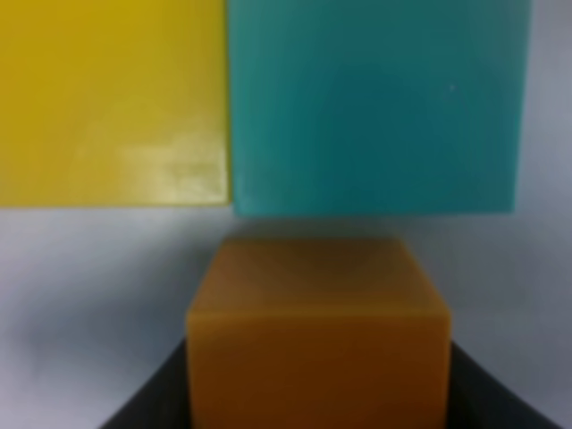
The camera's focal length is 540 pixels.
sensor-to-pixel column 103, row 227 distance (millimetres)	120
estimated depth of the teal cube near column 374, row 107 (millimetres)	76
pixel column 187, row 301 z-depth (millimetres)	122
distance from pixel column 187, row 301 to the teal cube near column 374, row 107 (millimetres)	67
depth at pixel column 498, row 345 (millimetres)	103
further back: pixel column 542, row 19 or pixel column 402, row 66	pixel column 542, row 19
pixel column 129, row 236 depth estimate (millimetres)	120
